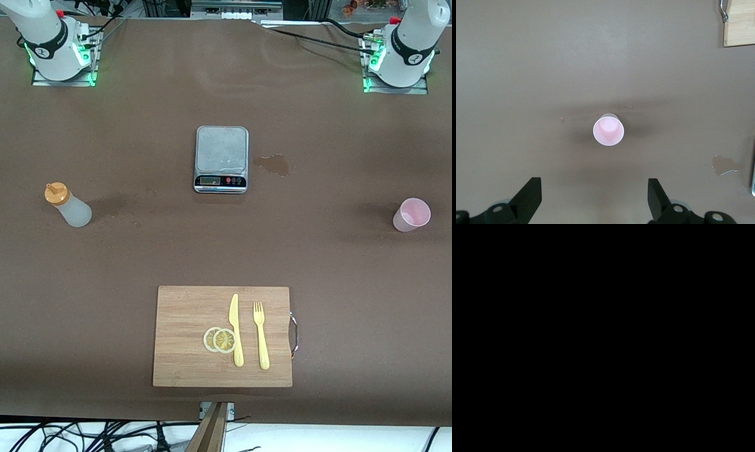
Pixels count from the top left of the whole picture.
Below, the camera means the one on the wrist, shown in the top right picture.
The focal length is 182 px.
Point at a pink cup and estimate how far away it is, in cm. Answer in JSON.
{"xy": [608, 131], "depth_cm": 53.3}
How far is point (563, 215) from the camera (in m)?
0.62
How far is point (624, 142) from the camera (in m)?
0.55
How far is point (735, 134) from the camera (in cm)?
53.7
